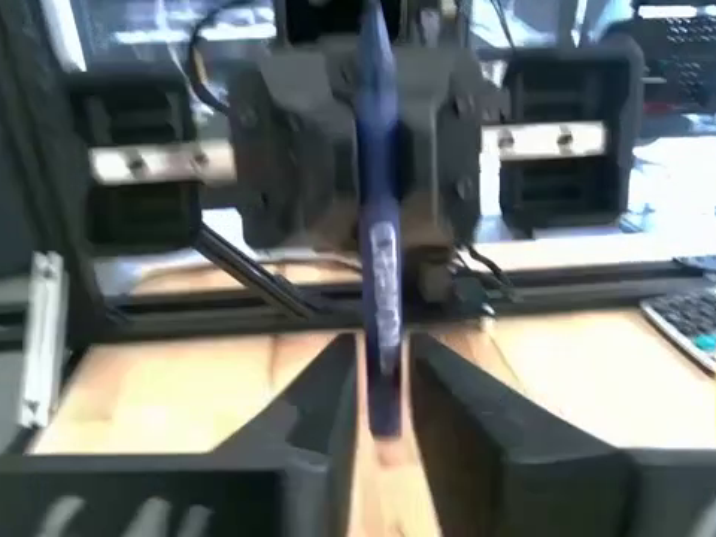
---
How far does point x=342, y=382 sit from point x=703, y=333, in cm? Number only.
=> 52.9
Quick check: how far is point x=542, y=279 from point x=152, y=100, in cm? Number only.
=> 50.4
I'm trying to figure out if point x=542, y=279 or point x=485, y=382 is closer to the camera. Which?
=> point x=485, y=382
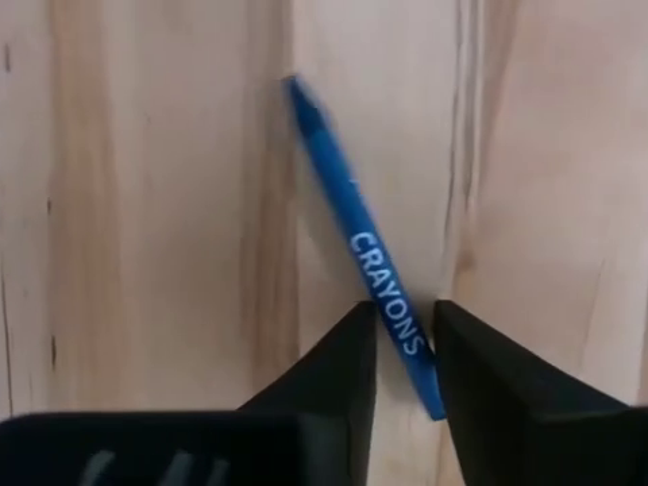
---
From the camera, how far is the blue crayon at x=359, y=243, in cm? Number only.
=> 9.6
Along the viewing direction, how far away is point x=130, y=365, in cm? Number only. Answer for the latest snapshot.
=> 11.3
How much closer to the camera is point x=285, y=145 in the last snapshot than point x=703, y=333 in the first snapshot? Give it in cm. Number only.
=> 38.1
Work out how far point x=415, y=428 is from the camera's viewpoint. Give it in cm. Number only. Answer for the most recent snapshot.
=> 10.8
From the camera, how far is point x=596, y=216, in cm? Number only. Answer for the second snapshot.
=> 9.6
